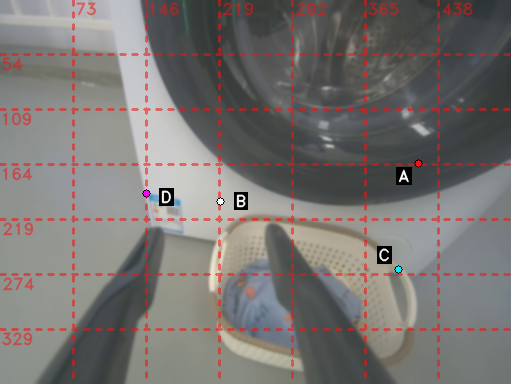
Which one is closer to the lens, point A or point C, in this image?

point A

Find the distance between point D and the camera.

0.482 m

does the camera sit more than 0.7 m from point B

no

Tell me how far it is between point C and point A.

0.170 m

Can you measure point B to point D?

0.143 m

